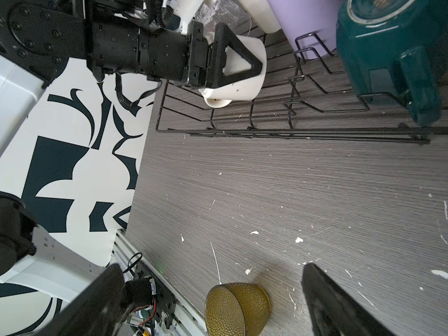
Operator: Horizontally speaking, is the white mug @ column 243, row 90 between the dark-green mug @ column 395, row 13 and the left edge of the image?
Robot: yes
Operator: Pick the item nearer the photo's left edge: the white mug @ column 243, row 90 or the dark-green mug @ column 395, row 13?
Robot: the white mug
